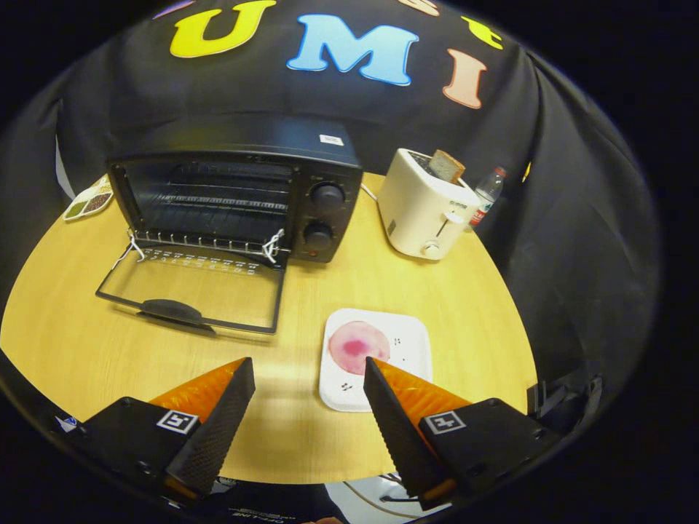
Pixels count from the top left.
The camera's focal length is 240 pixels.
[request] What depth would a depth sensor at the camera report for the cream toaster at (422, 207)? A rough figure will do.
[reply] Depth: 37 cm.
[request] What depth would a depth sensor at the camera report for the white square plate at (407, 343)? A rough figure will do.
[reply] Depth: 30 cm.
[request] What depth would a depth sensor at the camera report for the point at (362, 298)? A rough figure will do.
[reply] Depth: 35 cm.
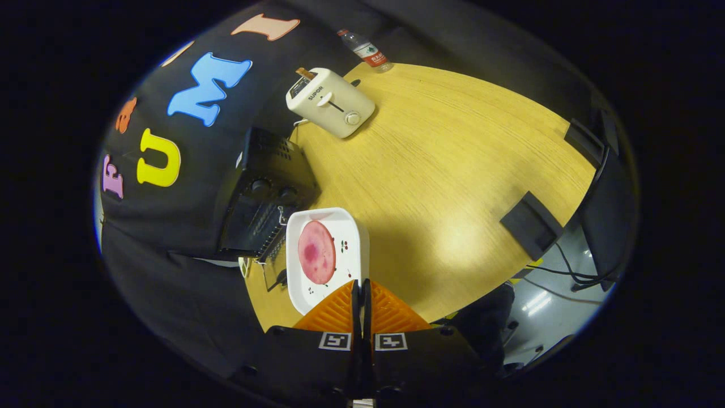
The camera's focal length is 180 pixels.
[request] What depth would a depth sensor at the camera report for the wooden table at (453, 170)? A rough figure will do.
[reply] Depth: 24 cm.
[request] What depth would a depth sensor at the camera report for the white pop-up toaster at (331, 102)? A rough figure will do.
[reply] Depth: 30 cm.
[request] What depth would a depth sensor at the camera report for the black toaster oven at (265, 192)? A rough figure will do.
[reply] Depth: 33 cm.
